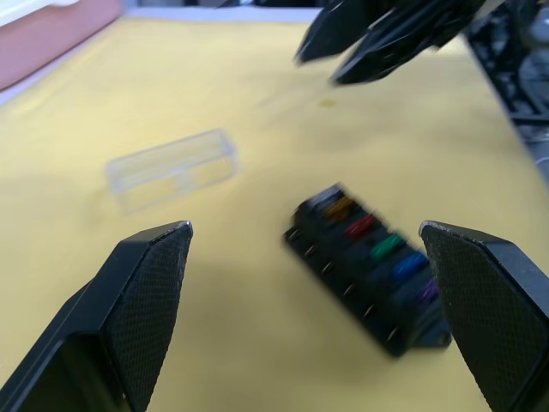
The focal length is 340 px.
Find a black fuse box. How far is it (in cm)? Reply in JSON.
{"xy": [366, 263], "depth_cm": 16.7}
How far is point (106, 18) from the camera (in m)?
0.57
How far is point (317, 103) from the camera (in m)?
0.33
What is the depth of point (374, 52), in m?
0.16
